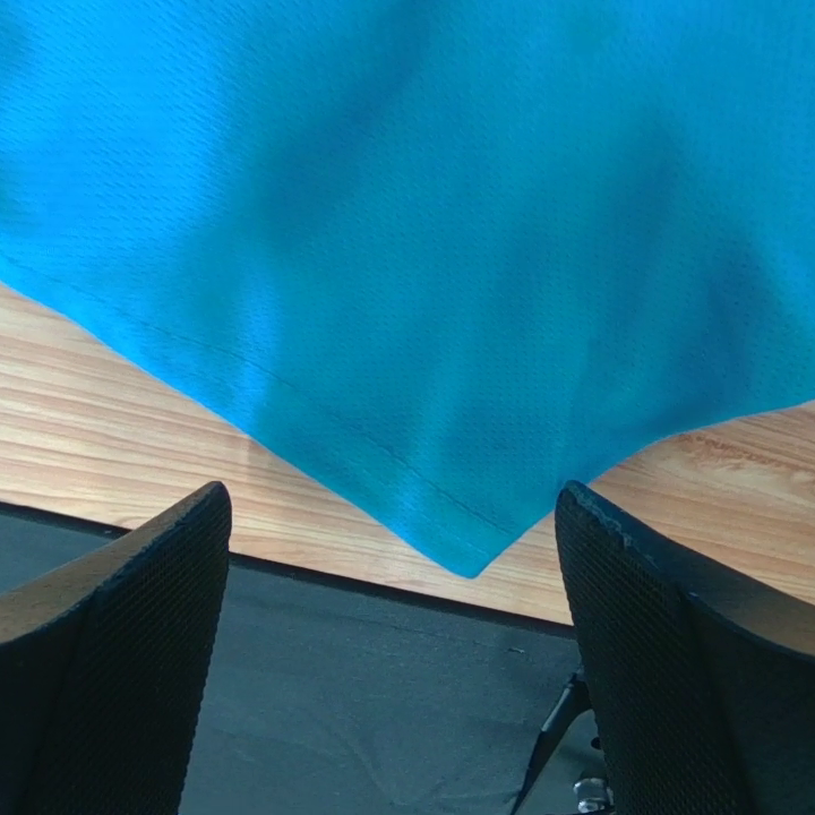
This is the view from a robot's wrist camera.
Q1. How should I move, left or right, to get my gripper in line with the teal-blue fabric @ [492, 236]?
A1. Should be right.

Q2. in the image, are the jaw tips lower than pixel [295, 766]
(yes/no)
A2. No.

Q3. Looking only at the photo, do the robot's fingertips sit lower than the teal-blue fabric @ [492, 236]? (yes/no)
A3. Yes.

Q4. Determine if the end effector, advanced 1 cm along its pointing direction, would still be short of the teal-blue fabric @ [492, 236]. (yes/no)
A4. Yes

